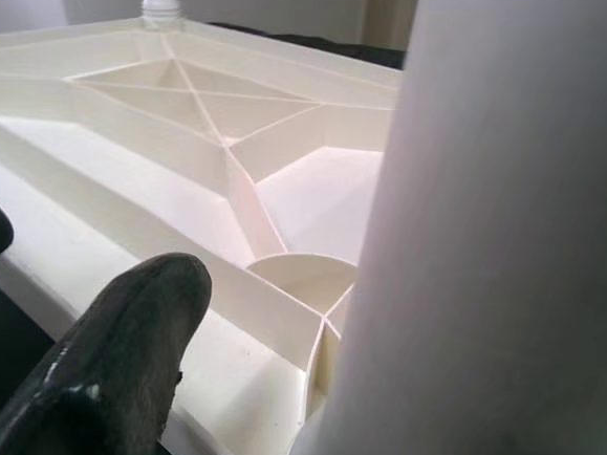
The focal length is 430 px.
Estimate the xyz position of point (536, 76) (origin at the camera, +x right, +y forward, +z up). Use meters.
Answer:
(0.027, 0.049, 0.018)

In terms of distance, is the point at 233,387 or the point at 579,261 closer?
the point at 579,261

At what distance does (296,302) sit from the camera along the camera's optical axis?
13.5 centimetres

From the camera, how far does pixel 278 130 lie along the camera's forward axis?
26.7 cm

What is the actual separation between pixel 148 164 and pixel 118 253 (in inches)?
3.73

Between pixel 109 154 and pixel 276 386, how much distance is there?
200 mm

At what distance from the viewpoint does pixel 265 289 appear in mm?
140

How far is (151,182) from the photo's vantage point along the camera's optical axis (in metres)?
0.24

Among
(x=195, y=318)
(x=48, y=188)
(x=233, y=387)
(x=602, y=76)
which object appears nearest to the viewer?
(x=602, y=76)

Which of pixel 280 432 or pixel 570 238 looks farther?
pixel 280 432

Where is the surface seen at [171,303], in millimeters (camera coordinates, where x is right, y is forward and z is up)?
(-24, 77, -14)

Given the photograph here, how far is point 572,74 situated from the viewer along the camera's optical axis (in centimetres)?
4.6

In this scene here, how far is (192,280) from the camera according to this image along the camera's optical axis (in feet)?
0.29

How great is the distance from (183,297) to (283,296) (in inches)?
2.29

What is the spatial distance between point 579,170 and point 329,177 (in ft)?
0.73

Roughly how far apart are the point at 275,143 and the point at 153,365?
213 millimetres

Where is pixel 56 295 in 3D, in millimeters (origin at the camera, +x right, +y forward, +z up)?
(-92, 154, -25)

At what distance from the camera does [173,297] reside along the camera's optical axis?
78 mm

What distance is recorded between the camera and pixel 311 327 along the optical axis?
13.8 cm

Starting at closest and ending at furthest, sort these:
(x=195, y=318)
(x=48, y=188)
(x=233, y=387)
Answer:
(x=195, y=318) < (x=233, y=387) < (x=48, y=188)

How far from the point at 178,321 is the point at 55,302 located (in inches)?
4.02

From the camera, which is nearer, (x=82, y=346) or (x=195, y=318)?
(x=82, y=346)

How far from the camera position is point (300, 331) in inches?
5.43
